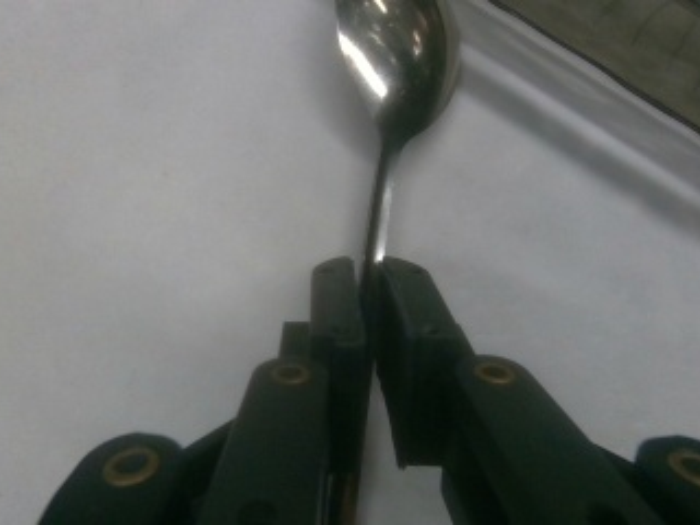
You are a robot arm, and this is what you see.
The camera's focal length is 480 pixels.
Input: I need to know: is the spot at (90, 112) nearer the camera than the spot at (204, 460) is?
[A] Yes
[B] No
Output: B
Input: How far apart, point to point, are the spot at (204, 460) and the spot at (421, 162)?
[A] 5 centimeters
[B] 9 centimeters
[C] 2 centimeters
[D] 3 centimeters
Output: B
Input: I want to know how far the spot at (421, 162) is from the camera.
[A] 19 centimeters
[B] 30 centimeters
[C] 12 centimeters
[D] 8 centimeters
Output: C
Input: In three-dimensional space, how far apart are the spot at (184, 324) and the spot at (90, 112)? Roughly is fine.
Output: 6 centimeters.
